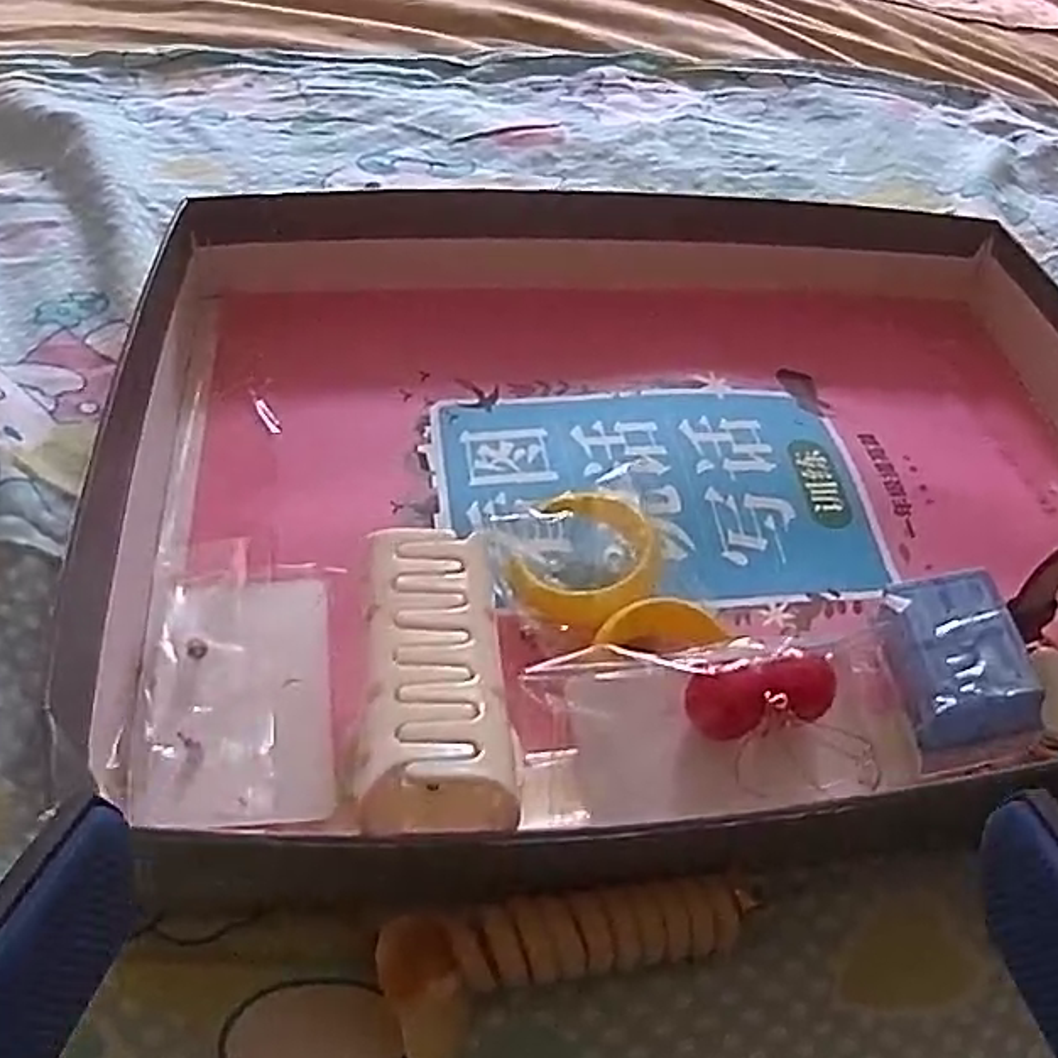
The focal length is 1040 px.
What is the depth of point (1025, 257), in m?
0.349
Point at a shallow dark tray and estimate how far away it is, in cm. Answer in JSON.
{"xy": [588, 217], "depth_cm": 34.4}
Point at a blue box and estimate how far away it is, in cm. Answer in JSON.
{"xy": [969, 665], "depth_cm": 22.0}
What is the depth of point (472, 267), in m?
0.348
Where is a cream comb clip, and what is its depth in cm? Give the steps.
Location: (428, 681)
Edges: (365, 681), (506, 681)
Span in the image = 506 - 365 = 141 px
Actual span ~ 2.6 cm
Depth = focal length * actual span / span in the image = 1040 * 2.6 / 141 = 19.2 cm
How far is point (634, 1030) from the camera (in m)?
0.182
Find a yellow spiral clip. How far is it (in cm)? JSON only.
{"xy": [555, 943], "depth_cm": 18.3}
